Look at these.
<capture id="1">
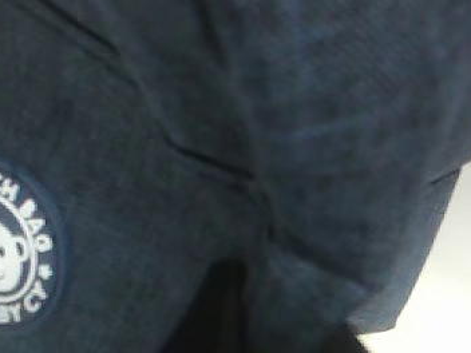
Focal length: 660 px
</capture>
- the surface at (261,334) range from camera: 3.9 inches
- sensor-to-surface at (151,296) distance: 4.7 inches
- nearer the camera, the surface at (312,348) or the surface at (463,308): the surface at (312,348)
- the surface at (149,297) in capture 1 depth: 4.7 inches
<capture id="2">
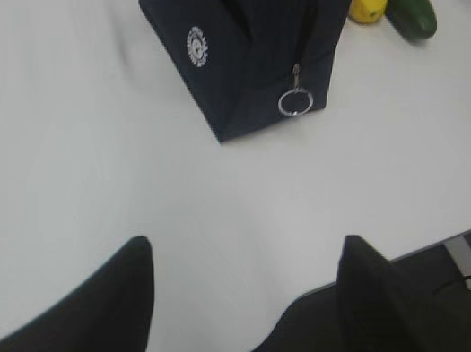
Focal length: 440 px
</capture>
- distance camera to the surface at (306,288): 14.7 inches
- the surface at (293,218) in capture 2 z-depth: 15.6 inches
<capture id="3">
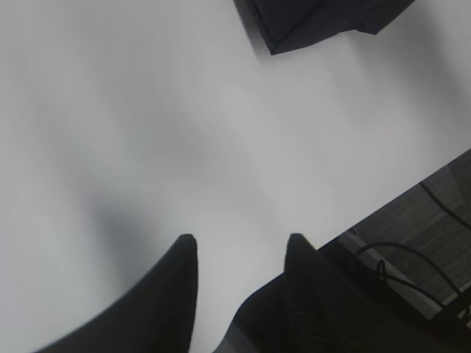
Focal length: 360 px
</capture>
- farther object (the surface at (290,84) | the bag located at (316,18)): the surface at (290,84)
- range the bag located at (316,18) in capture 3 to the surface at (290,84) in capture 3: 4.5 inches
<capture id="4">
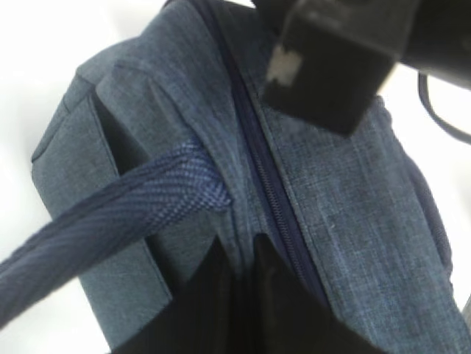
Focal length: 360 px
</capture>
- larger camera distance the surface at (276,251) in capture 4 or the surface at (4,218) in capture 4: the surface at (4,218) in capture 4
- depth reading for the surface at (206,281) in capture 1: 4.4 inches
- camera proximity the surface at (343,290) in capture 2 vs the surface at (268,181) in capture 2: the surface at (343,290) in capture 2
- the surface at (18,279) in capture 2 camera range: 14.4 inches
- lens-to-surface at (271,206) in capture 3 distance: 13.7 inches
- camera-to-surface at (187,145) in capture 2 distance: 16.4 inches
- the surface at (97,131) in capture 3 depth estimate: 12.1 inches
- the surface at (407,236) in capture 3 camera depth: 56.3 inches
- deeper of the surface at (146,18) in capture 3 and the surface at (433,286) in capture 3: the surface at (433,286) in capture 3
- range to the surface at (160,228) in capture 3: 12.6 inches
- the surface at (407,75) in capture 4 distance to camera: 17.0 inches
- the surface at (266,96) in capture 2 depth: 14.6 inches
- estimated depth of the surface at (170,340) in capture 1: 3.7 inches
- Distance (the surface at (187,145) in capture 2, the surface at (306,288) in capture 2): 6.5 inches
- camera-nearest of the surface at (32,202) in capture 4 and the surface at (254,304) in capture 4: the surface at (254,304) in capture 4
